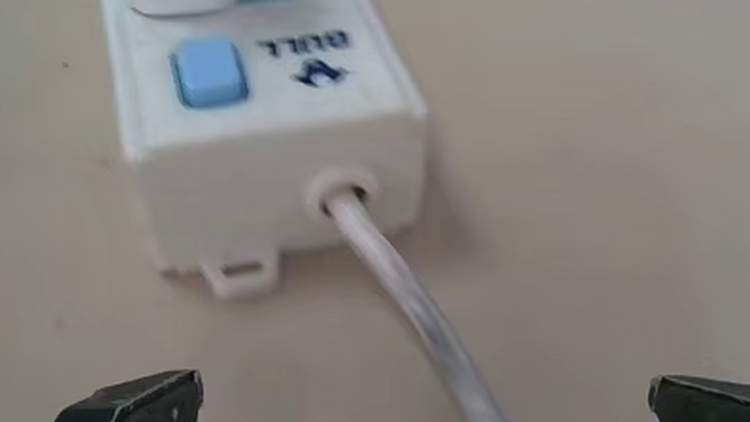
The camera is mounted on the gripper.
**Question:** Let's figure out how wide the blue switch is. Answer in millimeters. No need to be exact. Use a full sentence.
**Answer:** The blue switch is approximately 13 millimeters in width.

